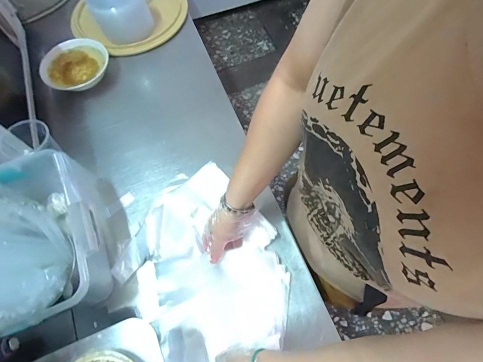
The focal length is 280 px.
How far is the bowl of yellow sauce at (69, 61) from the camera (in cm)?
74.6
